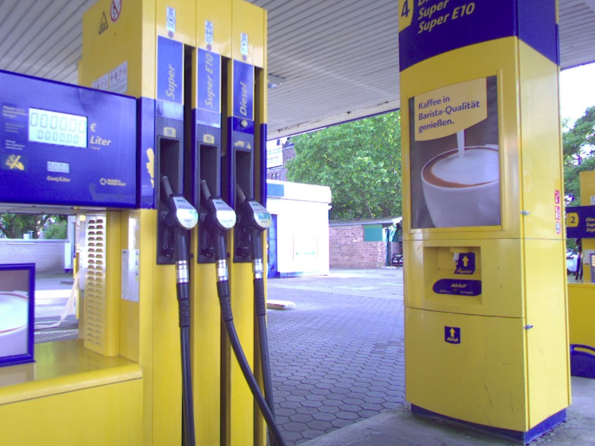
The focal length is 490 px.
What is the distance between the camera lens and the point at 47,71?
1.20m

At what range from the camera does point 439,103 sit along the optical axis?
3.75 metres

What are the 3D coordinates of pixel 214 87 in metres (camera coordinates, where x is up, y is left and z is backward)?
(0.44, 0.28, -1.64)

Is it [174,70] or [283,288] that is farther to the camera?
[283,288]

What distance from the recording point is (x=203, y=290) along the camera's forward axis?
34.5 ft

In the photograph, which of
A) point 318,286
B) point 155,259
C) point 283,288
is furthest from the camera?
point 155,259

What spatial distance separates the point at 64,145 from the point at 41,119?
0.30 feet

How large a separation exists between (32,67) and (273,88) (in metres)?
0.84

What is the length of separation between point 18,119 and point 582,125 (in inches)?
1094

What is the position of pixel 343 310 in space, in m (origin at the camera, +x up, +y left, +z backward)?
(-1.87, -0.98, -11.08)

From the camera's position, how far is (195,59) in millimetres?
1505

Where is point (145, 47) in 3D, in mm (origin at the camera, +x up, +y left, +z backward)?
(580, 521, -1633)

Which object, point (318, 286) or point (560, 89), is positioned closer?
point (560, 89)

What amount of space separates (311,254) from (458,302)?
11425mm

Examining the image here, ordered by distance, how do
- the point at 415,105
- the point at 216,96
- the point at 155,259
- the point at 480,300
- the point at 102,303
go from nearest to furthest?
the point at 216,96
the point at 415,105
the point at 102,303
the point at 480,300
the point at 155,259

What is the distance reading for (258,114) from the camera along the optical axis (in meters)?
1.98

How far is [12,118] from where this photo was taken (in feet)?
4.26

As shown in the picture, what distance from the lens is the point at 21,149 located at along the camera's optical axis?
133 centimetres

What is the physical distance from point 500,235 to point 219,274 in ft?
24.6

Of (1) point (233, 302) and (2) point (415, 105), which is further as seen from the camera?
(1) point (233, 302)

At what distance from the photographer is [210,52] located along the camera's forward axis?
1527mm

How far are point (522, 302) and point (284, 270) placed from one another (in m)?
11.1

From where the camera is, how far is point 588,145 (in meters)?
29.2
